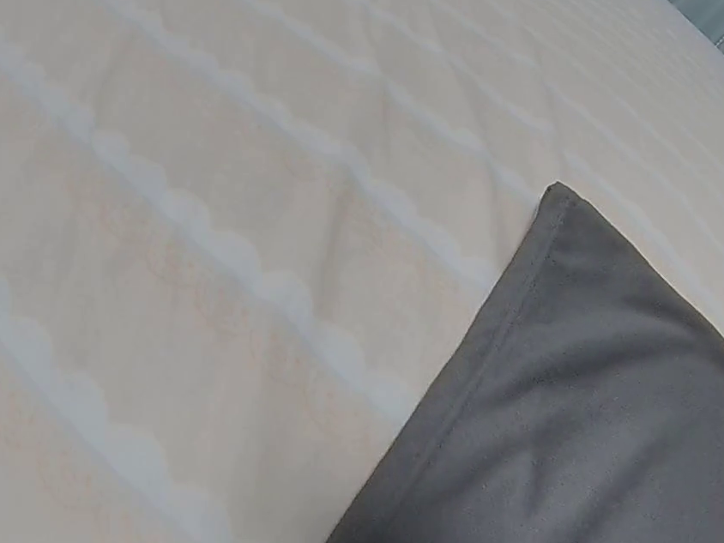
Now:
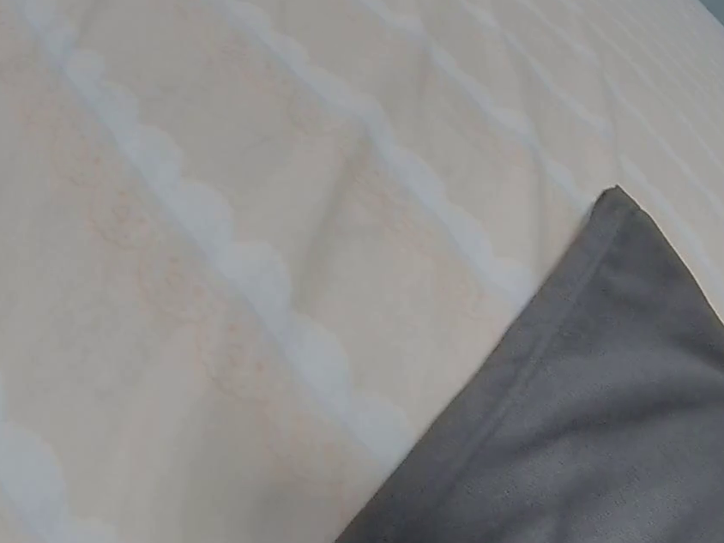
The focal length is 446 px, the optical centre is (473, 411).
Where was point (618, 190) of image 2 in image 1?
[559, 185]
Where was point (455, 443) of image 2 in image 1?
[449, 400]
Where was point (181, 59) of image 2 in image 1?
[188, 129]
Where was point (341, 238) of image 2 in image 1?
[342, 259]
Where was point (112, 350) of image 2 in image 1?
[187, 362]
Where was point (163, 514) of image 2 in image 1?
[242, 473]
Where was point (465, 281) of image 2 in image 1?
[441, 279]
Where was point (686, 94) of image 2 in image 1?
[627, 78]
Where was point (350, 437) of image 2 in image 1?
[370, 405]
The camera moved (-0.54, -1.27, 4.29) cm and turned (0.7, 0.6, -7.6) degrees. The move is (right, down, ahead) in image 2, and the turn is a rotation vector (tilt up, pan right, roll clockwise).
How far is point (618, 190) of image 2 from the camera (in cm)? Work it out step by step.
Same point in image 1: (559, 185)
Lens distortion: too large to triangulate
Depth by eye ≈ 20.1 cm
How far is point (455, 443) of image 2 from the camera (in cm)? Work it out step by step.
Same point in image 1: (449, 400)
Lens distortion: small
Without the rotation = (449, 400) rotated by (-0.7, -0.6, 7.6) degrees = (446, 402)
Shift in y = 402 - 443 = -41 px
Pixels from centre = 402 - 411 = -9 px
Depth = (focal length * move down - pixels from centre * move ahead) / shift = (446 * (-1.27) - (-9) * 4.29) / (-41) = (-566.42 - (-38.61)) / (-41) = -527.81 / (-41) = 12.9 cm
